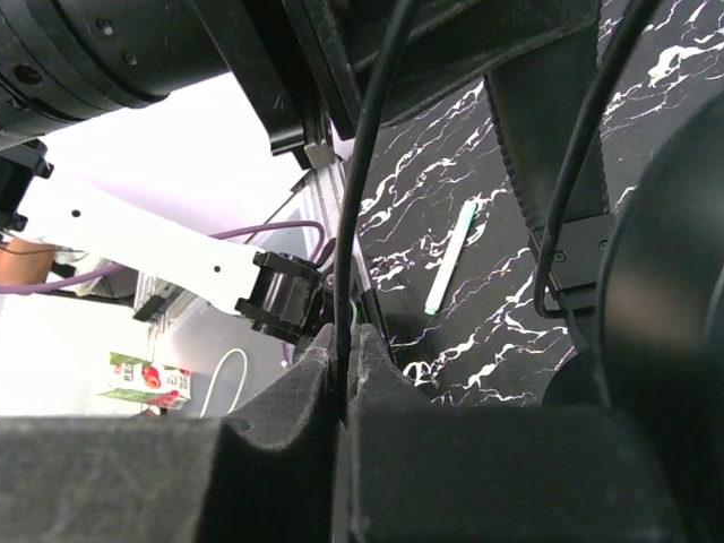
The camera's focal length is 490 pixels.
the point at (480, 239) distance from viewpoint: 48.6 centimetres
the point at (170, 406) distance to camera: 79.5 centimetres
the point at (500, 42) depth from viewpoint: 14.3 centimetres
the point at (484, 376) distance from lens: 42.2 centimetres
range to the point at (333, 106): 13.8 centimetres
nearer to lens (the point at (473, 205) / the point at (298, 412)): The point at (298, 412)
